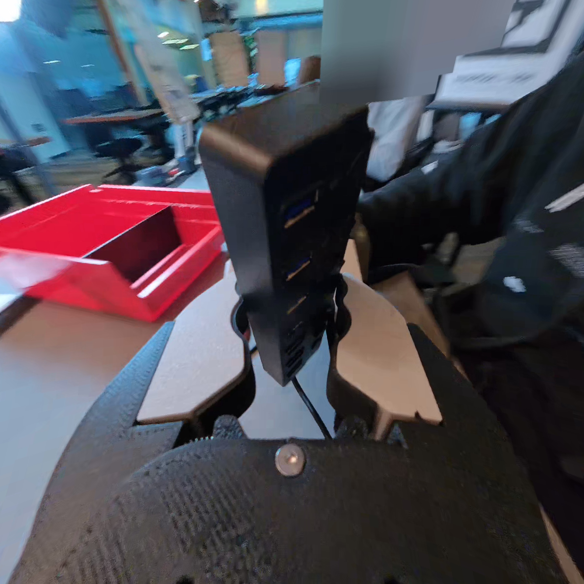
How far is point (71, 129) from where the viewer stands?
16.189 feet

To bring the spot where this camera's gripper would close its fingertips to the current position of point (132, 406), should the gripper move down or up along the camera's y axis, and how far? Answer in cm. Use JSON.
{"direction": "down", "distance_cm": 3.9}

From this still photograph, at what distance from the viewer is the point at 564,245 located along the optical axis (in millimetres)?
211

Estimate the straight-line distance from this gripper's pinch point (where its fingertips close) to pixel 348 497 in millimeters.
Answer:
110

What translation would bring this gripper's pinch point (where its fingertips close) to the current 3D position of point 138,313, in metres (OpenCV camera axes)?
(-0.195, 0.037, 0.167)

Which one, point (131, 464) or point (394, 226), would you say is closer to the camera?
point (131, 464)

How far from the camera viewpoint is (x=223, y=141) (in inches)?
2.18

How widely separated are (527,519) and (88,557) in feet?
0.249

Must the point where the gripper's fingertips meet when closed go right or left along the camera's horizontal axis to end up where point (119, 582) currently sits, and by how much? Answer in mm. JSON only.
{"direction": "left", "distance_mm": 25}

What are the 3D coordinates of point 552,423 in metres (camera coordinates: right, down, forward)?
(0.196, 0.099, 0.184)

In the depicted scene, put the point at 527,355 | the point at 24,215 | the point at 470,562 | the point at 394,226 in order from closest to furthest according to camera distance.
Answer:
the point at 470,562 → the point at 527,355 → the point at 394,226 → the point at 24,215

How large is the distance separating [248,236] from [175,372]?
0.148 ft

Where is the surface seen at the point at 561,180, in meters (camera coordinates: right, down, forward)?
(0.247, -0.102, 0.224)

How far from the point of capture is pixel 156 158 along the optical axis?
3999 millimetres

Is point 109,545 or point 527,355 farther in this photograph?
point 527,355

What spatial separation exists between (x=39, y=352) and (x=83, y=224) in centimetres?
27.5

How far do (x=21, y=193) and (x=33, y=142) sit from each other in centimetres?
42.3

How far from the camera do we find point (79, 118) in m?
2.494

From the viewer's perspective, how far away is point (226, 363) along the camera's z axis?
0.075 m

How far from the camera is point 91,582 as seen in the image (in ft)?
0.118

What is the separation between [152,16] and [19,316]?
25.011ft

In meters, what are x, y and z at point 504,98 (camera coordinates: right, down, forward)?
(0.433, -0.393, 0.498)

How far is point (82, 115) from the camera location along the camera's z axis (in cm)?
282.1

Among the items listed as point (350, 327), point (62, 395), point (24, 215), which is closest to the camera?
point (350, 327)

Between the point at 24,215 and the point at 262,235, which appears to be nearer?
the point at 262,235

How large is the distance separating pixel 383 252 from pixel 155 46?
1.182 meters

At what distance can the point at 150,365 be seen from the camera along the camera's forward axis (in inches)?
2.92
